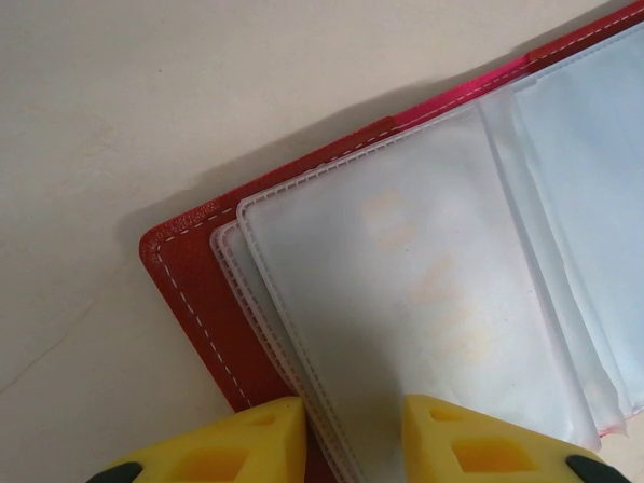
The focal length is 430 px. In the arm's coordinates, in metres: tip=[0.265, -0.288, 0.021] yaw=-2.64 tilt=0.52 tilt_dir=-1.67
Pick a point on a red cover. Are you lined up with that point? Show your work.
Red cover: pixel (178, 258)
Going straight down, the gripper lands at: (351, 414)
Offset right in the picture: about -0.035 m
Offset up in the picture: about 0.035 m
Picture right, in the arm's axes = (cos(yaw), sin(yaw)) = (cos(-2.64), sin(-2.64)) = (-0.877, -0.481)
Picture up, in the arm's axes = (-sin(yaw), cos(yaw)) = (0.481, -0.877)
Move = offset right * picture right + offset up * picture up = -0.035 * (-0.877, -0.481) + 0.035 * (0.481, -0.877) = (0.048, -0.014) m
Goal = tip + move = (0.265, -0.288) + (0.048, -0.014) = (0.313, -0.302) m
Distance to move = sqrt(0.048^2 + (-0.014)^2) = 0.050 m
Lined up (within 0.02 m)? 0.050 >= 0.02, so no
